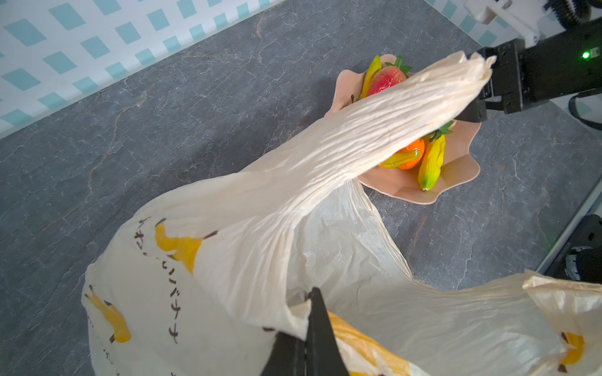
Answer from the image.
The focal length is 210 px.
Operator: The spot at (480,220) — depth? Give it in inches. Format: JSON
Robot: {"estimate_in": 13.9}
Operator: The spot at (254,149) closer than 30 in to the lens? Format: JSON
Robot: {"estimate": true}
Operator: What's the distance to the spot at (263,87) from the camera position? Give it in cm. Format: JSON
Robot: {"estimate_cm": 42.2}
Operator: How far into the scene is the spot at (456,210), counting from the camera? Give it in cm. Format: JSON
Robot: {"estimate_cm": 35.6}
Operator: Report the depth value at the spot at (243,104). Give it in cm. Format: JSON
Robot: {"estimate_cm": 40.6}
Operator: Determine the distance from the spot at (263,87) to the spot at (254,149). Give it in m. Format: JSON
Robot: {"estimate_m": 0.130}
